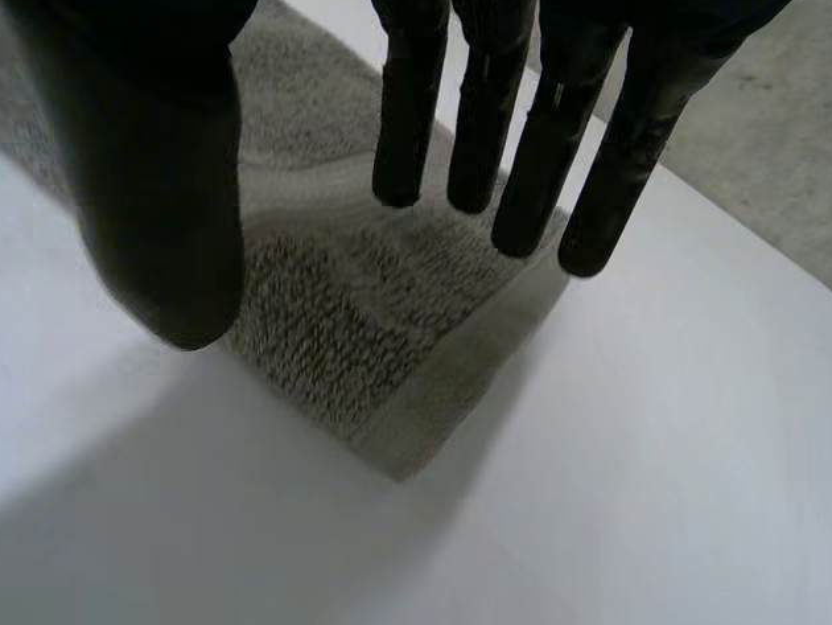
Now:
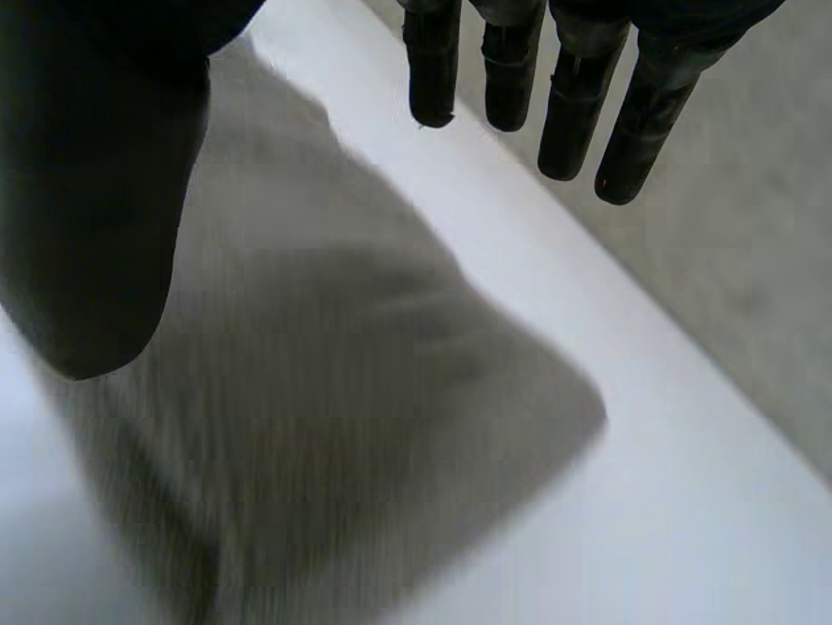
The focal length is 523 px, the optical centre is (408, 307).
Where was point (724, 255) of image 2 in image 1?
out of view
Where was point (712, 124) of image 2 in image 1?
out of view
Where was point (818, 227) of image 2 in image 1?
out of view
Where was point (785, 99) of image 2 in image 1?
out of view
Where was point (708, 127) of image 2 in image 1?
out of view
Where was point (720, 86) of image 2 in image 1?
out of view
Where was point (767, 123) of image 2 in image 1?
out of view
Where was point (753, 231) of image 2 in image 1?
out of view
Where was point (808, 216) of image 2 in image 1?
out of view
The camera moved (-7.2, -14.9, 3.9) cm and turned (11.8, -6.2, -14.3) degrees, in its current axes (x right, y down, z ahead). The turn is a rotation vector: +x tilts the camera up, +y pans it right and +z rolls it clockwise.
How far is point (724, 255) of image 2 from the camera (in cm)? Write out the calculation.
Match in image 1: out of view, so can't triangulate
Depth ≈ 55.3 cm
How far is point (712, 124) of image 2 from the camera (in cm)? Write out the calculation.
Match in image 1: out of view, so can't triangulate
Depth ≈ 54.5 cm
